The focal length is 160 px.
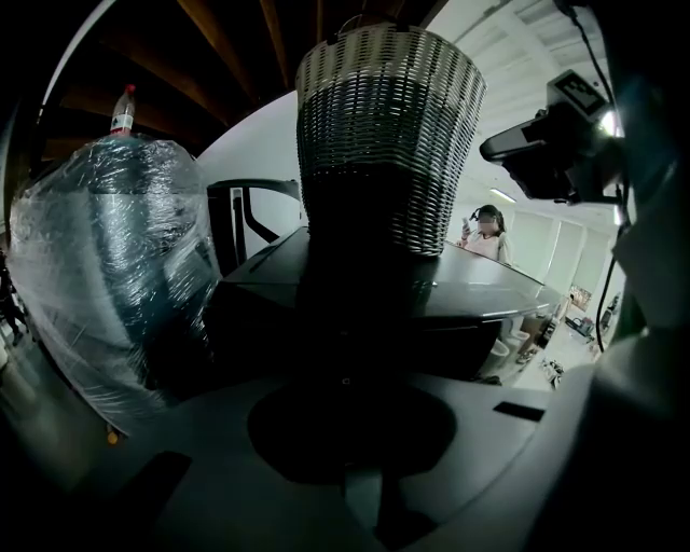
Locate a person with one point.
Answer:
(485, 232)

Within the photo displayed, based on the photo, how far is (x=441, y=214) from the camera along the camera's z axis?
261 mm

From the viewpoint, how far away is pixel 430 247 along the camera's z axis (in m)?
0.266

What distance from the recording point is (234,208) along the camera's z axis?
787mm

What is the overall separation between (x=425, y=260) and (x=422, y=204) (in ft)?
0.303

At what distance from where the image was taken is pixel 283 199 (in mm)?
894

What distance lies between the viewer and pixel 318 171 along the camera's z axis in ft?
0.827

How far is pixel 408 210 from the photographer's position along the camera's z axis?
9.36 inches

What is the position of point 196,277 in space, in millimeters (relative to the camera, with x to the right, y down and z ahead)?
(-439, 2, 384)

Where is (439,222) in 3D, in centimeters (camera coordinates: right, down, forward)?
(17.2, -9.9, 26.4)

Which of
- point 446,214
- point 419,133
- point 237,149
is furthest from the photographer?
point 237,149

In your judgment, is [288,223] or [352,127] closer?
[352,127]

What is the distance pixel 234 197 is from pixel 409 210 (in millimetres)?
966

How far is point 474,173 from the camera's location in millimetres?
3044

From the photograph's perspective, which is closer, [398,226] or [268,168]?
[398,226]

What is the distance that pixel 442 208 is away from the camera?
0.256 meters

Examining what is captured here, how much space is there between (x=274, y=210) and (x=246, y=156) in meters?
0.800

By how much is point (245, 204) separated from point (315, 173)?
2.555 ft
